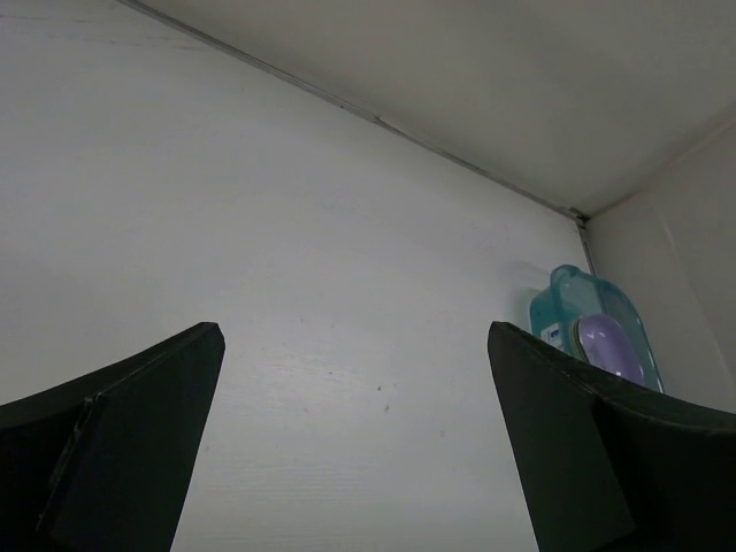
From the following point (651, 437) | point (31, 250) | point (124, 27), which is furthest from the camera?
point (124, 27)

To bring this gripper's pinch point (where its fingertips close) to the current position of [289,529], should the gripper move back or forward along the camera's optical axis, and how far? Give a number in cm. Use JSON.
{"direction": "forward", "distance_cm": 29.4}

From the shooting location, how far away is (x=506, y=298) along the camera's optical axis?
79.2cm

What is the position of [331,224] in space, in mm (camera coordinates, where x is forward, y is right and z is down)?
(649, -57, -83)

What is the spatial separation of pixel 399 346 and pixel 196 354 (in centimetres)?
50.3

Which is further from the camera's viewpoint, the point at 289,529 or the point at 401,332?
the point at 401,332

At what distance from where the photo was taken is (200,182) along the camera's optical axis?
0.566 meters

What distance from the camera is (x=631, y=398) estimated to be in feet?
0.269

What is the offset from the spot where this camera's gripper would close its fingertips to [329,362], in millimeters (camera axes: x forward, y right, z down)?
(400, -45, 82)

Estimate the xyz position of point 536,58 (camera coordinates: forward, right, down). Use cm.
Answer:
(74.5, 27.6, -37.5)

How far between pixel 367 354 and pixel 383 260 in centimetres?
15.6

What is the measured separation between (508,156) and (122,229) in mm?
754

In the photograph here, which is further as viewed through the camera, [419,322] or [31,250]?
[419,322]

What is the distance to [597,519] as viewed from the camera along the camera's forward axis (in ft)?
0.265

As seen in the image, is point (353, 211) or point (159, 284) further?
point (353, 211)

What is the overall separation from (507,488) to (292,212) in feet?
1.570

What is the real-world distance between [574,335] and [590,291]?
151 millimetres

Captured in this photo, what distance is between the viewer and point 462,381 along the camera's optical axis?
65.2 centimetres

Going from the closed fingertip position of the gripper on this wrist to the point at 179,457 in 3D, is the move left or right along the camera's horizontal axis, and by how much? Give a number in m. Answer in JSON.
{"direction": "left", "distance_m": 0.045}

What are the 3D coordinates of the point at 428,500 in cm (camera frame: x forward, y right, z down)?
(53.7, 6.9, 26.2)

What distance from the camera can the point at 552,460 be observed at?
10.1 cm

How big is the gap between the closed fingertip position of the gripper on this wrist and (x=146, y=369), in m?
0.066

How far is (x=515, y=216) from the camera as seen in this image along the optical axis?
93.0cm

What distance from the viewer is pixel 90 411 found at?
0.266ft

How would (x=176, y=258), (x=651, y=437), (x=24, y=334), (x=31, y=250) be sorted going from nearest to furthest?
(x=651, y=437) → (x=24, y=334) → (x=31, y=250) → (x=176, y=258)

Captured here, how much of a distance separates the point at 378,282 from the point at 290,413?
9.19 inches

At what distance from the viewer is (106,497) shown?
8.6cm
